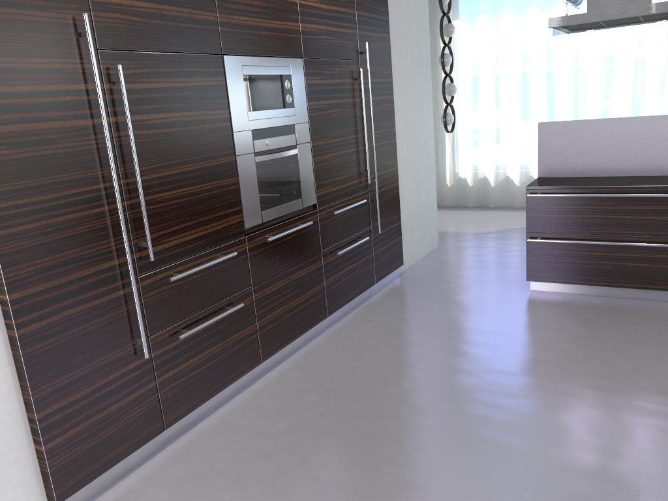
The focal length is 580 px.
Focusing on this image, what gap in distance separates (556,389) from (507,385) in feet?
0.83

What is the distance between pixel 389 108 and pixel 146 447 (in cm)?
333

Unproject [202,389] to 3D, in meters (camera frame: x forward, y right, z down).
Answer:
(3.08, -0.70, 0.74)

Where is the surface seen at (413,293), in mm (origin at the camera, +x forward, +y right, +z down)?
(4846, 669, 363)

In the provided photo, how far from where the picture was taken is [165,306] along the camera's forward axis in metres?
2.83

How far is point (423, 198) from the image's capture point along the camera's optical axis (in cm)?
588

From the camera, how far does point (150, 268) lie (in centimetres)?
273

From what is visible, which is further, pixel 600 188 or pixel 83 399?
pixel 600 188

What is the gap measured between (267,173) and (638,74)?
544cm

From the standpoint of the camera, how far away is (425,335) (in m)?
3.98

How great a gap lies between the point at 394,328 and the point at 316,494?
6.02ft

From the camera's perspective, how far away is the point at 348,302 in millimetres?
4461

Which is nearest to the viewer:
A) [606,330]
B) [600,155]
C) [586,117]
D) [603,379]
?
[603,379]

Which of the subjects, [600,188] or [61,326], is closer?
[61,326]

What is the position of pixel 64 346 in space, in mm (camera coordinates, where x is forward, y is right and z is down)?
(2360, -1100, 392)

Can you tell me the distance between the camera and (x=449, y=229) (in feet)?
23.0

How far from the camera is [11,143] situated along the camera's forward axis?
6.99 feet

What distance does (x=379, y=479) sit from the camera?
8.26 feet

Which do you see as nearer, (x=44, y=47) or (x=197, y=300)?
(x=44, y=47)

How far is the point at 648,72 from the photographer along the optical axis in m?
6.79

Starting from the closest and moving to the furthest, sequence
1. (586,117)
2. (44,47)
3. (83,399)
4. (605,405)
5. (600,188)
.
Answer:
(44,47)
(83,399)
(605,405)
(600,188)
(586,117)

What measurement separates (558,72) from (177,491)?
6732 mm

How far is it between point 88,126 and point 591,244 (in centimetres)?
354
